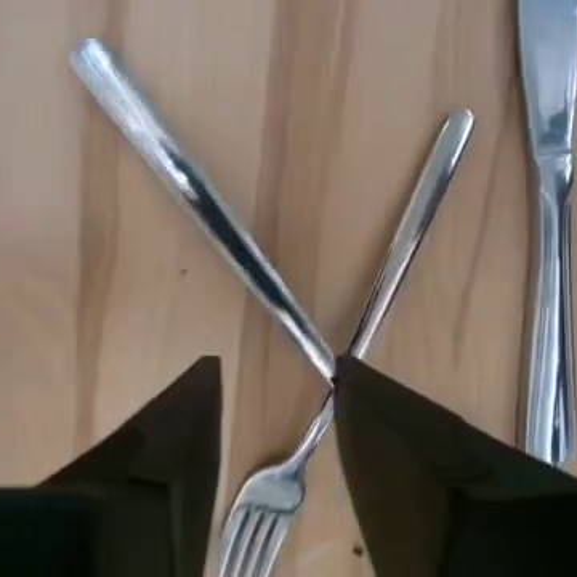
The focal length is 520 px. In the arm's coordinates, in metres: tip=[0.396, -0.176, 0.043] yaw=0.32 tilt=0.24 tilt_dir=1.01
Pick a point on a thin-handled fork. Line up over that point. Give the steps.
Thin-handled fork: pixel (271, 496)
Going straight down, the gripper lands at: (242, 330)
Gap right in the image ~ 0.009 m
Gap up in the image ~ -0.055 m
Image right, in the arm's axes = (cos(yaw), sin(yaw)) = (cos(0.32), sin(0.32)) = (0.949, 0.315)
Image up, in the arm's axes = (-sin(yaw), cos(yaw)) = (-0.315, 0.949)
Move = gap right * image right + gap up * image up = 0.009 * (0.949, 0.315) + (-0.055) * (-0.315, 0.949) = (0.026, -0.049) m
Goal = tip + move = (0.396, -0.176) + (0.026, -0.049) = (0.422, -0.225) m
Distance to move = sqrt(0.026**2 + (-0.049)**2) = 0.055 m
Already lined up (within 0.02 m)? 0.055 >= 0.02, so no
